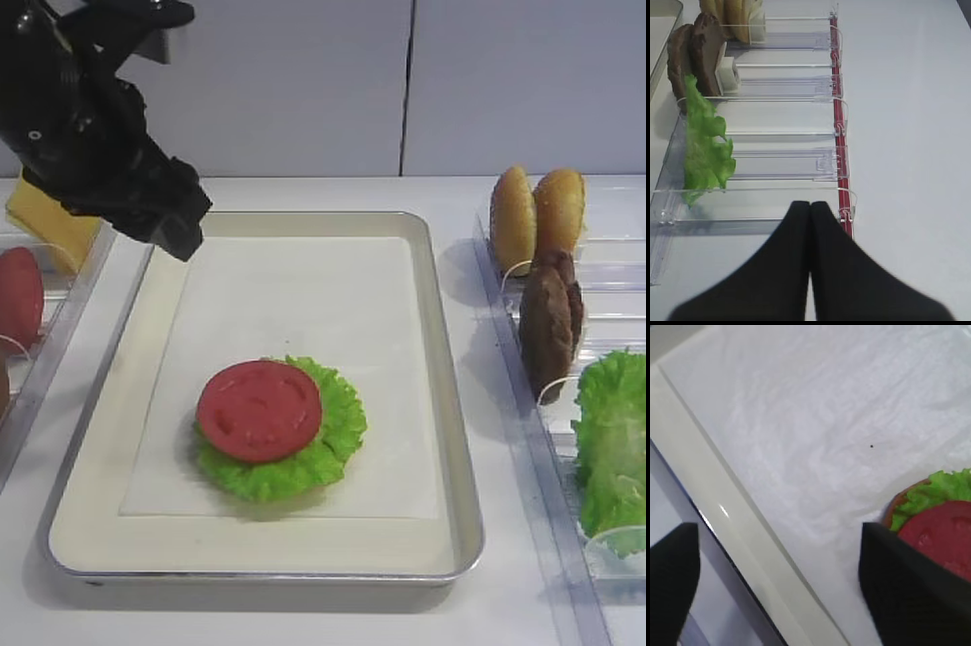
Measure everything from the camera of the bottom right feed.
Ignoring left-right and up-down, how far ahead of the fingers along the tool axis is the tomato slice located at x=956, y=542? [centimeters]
Approximately 7.2 cm.
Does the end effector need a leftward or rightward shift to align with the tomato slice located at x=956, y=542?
I'd say right.
